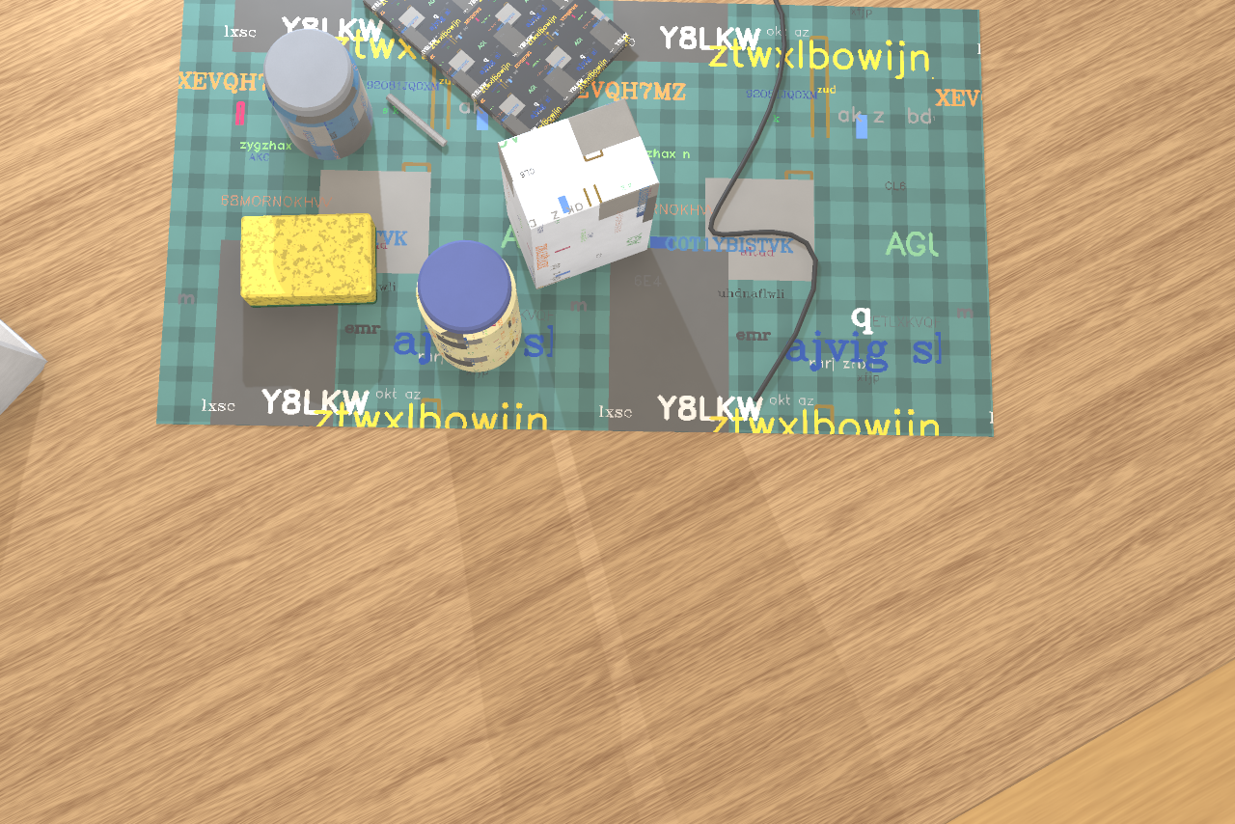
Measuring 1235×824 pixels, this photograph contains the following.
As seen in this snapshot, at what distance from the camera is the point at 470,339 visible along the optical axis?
3.226 feet

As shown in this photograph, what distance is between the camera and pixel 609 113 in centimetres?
96.9

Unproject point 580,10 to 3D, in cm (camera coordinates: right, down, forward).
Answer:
(-3.0, -32.4, 114.3)

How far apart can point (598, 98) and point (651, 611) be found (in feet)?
1.347

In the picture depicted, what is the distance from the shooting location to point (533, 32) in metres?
1.139

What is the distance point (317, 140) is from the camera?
42.37 inches

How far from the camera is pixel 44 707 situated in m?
1.050

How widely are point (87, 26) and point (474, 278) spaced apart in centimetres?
42.8

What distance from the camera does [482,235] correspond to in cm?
111.9

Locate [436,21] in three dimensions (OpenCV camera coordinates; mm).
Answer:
(-145, -313, 1138)

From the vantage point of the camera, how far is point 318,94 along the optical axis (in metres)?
1.026

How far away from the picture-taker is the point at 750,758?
106.0cm

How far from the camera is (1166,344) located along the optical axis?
1.124 m

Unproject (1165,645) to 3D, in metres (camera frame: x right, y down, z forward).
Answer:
(0.419, 0.179, 1.084)

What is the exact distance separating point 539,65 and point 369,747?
0.546 m

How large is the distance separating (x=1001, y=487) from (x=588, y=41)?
48.2 centimetres

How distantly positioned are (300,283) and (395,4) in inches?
9.72

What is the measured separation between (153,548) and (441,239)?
32.2cm
